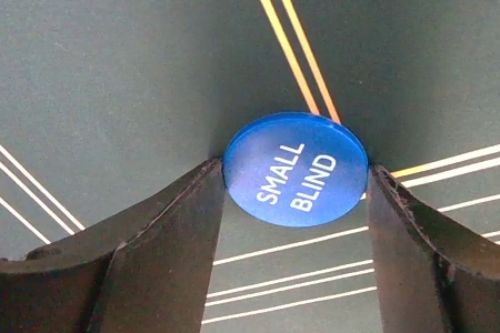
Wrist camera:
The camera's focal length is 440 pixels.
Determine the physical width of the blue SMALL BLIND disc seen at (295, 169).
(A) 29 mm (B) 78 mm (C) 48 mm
C

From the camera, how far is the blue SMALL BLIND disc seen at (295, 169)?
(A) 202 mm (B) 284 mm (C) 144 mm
C

